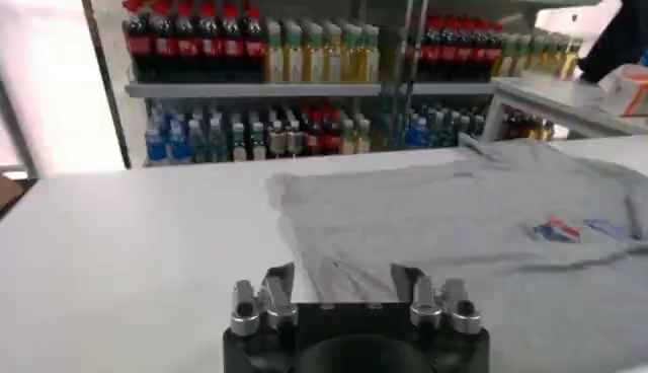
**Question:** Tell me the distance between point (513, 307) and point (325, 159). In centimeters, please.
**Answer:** 31.7 centimeters

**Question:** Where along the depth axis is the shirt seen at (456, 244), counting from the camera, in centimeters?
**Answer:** 35.3 centimeters

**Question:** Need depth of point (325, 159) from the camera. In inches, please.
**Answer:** 20.2 inches

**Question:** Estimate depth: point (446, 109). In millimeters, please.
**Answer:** 1489 millimeters

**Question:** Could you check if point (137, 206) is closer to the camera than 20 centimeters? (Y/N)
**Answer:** N

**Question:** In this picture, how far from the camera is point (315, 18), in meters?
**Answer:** 1.411 meters

